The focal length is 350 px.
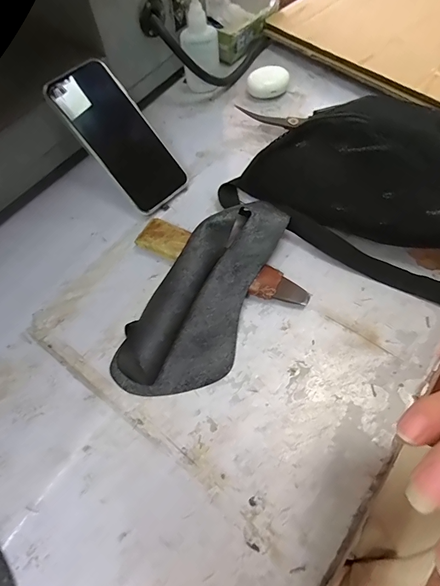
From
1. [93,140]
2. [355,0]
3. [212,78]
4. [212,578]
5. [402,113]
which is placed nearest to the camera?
[212,578]

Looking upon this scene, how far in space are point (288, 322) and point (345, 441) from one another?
0.114 m

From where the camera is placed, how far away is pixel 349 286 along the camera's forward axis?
35.7 cm

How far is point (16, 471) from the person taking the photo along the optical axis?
11.70 inches

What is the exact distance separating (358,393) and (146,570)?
0.216 meters

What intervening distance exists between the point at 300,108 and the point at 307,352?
34.5 cm

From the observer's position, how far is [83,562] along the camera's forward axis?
0.879 ft

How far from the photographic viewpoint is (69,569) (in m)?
0.266

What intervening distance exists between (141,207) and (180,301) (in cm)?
14.1

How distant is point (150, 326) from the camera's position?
0.324 m

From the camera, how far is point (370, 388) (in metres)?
0.309

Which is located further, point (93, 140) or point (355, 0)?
point (355, 0)

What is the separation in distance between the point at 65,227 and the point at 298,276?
27.2 centimetres

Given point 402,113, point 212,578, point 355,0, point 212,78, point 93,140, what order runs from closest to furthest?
point 212,578 < point 402,113 < point 93,140 < point 212,78 < point 355,0

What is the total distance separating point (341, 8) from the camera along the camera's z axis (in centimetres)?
53.5

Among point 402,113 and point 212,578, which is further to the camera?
point 402,113

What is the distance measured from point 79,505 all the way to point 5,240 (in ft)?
0.967

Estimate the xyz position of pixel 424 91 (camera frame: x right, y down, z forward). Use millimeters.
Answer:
(248, -245, 426)

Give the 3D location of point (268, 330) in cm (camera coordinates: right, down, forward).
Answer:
(4.7, 3.6, 34.2)

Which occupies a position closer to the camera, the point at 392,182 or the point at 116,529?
the point at 116,529

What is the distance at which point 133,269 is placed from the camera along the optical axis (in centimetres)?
38.2

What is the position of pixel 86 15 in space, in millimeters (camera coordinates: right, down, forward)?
(-144, -299, 380)

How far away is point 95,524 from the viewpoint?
0.277 metres
